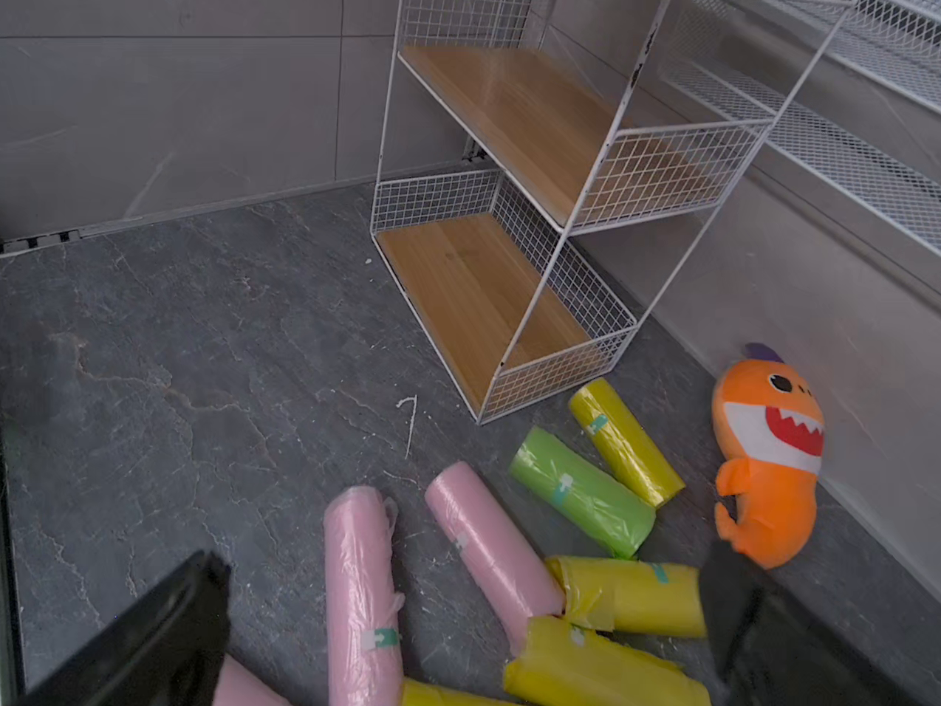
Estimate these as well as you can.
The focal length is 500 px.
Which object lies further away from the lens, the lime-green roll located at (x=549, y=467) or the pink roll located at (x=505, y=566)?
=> lime-green roll
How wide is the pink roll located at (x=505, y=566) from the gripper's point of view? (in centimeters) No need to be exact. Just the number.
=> 5
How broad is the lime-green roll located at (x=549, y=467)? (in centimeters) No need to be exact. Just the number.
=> 5
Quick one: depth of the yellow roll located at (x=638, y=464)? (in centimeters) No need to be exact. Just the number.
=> 49
